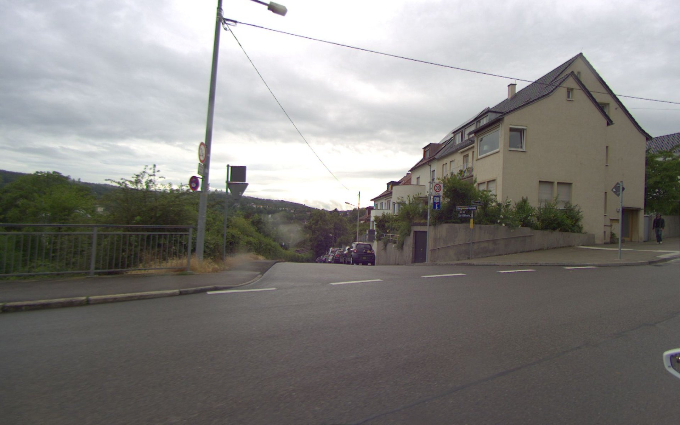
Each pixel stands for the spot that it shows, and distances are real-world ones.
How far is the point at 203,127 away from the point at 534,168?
18.3 metres

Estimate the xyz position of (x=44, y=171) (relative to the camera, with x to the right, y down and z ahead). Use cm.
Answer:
(-6716, -942, 7847)

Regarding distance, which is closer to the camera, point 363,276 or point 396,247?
point 363,276

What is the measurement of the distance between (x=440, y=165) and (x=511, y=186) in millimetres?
12941

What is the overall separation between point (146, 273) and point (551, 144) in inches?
853

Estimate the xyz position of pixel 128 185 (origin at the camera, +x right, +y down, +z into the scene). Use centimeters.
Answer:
(-664, -88, 1081)

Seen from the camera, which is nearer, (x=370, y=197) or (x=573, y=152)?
(x=573, y=152)

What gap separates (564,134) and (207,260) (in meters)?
20.8

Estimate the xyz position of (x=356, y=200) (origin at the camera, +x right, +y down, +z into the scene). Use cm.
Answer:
(180, -175, 4387)

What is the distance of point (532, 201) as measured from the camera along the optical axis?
2032 cm

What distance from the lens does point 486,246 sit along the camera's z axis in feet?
56.1

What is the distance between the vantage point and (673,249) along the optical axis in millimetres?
14959

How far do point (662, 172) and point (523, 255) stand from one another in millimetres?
22170

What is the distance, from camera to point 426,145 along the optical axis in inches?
1497

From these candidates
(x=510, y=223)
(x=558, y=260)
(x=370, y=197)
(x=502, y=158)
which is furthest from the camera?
(x=370, y=197)

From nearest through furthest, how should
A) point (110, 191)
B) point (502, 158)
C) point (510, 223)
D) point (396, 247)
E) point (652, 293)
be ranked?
point (652, 293) → point (110, 191) → point (510, 223) → point (502, 158) → point (396, 247)

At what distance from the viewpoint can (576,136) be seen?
20749 mm

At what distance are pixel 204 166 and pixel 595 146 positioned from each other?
22097 mm

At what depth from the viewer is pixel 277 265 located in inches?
520

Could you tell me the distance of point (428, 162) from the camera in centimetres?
3556

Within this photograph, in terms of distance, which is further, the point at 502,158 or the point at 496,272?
the point at 502,158

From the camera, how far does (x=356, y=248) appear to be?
23571mm

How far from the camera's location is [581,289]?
7.42 meters
